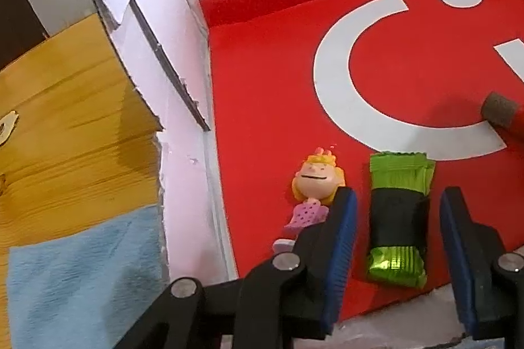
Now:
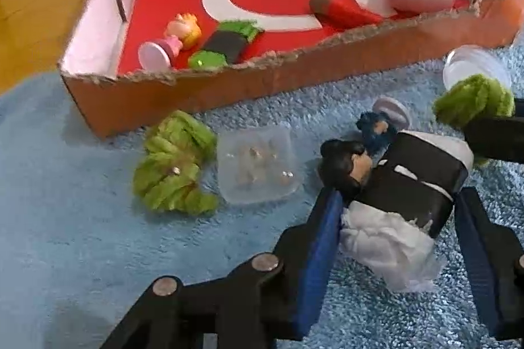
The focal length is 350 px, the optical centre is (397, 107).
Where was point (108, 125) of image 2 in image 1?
hidden
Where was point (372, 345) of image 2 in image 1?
out of view
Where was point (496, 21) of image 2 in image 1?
out of view
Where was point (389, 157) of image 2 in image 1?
out of view
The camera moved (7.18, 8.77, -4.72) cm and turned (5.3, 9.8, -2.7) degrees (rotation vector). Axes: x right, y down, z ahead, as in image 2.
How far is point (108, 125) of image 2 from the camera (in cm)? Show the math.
Same point in image 1: hidden, so can't triangulate
Estimated depth ≈ 13.1 cm
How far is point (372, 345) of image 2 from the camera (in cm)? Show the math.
Same point in image 1: out of view, so can't triangulate
Estimated depth ≈ 10.7 cm
